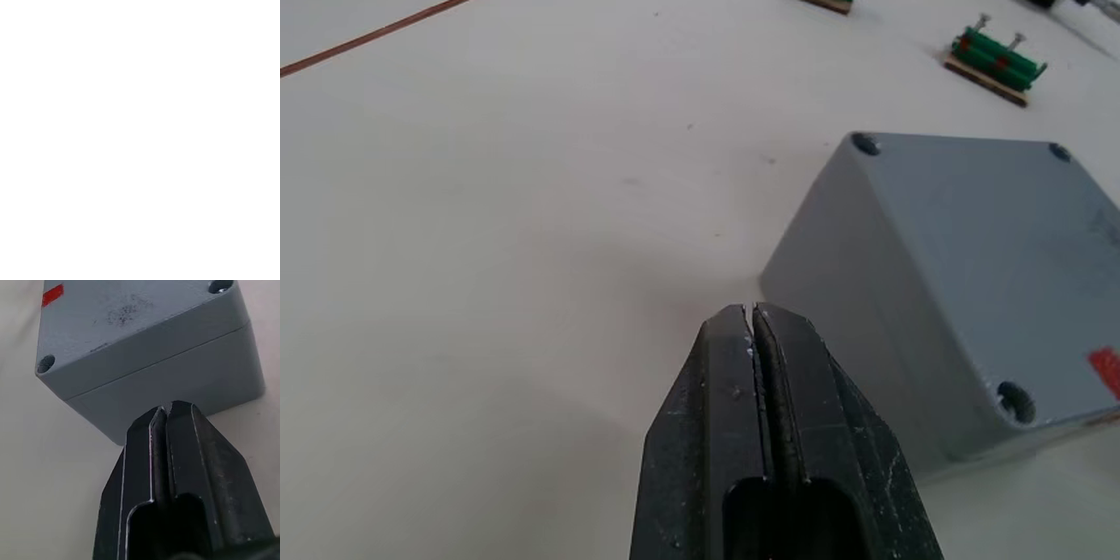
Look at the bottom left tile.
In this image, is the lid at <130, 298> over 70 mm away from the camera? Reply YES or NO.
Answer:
YES
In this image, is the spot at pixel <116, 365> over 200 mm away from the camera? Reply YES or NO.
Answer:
NO
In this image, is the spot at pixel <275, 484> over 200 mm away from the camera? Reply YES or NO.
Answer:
NO
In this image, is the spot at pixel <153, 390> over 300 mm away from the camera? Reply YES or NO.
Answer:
NO
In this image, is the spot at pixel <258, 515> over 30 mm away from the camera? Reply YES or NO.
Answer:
YES
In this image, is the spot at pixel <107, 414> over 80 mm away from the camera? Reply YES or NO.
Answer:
YES
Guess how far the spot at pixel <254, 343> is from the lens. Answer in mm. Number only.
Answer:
110
